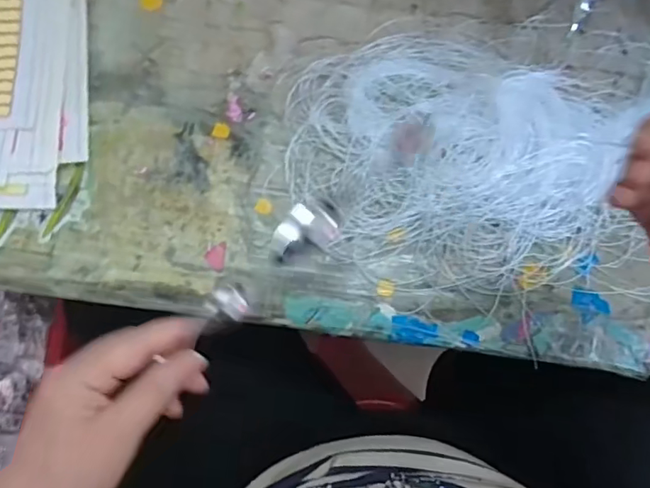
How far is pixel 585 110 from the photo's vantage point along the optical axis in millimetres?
383

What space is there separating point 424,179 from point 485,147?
0.158 feet

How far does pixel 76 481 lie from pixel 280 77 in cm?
28.0

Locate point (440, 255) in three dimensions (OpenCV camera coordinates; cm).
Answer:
(7.9, 0.8, 36.7)

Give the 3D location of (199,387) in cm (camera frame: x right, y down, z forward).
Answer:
(-7.2, 8.2, 30.7)

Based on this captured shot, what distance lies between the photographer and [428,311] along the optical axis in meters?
0.36

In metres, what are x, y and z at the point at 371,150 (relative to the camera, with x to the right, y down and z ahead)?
(0.033, -0.066, 0.377)

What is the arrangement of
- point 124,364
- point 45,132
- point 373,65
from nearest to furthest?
point 124,364 < point 45,132 < point 373,65

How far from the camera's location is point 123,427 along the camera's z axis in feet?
0.89

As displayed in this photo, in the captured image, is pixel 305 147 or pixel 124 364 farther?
pixel 305 147

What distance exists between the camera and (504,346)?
1.193 ft

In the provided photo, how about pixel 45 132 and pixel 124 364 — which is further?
pixel 45 132

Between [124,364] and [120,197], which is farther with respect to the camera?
[120,197]

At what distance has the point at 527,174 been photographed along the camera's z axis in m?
0.37

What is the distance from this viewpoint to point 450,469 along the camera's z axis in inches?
12.75

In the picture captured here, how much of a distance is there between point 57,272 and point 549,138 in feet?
1.12

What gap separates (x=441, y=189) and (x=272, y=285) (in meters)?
0.13

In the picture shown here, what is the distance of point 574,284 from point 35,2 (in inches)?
16.61

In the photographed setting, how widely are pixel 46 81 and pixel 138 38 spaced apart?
70 mm

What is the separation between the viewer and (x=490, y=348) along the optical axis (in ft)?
1.19

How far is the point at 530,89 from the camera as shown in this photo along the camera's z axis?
1.251 ft

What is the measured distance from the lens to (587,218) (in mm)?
375

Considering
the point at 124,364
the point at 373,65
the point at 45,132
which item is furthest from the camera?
the point at 373,65
